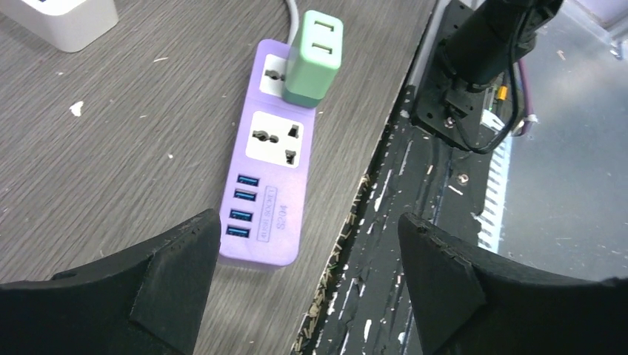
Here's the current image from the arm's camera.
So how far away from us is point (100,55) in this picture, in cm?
21.6 cm
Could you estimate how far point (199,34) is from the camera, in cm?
24.8 cm
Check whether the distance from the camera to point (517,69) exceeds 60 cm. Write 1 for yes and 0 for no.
0
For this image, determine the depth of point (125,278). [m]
0.074 m
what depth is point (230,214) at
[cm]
18.1 cm
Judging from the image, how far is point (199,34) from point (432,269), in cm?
24.0 cm
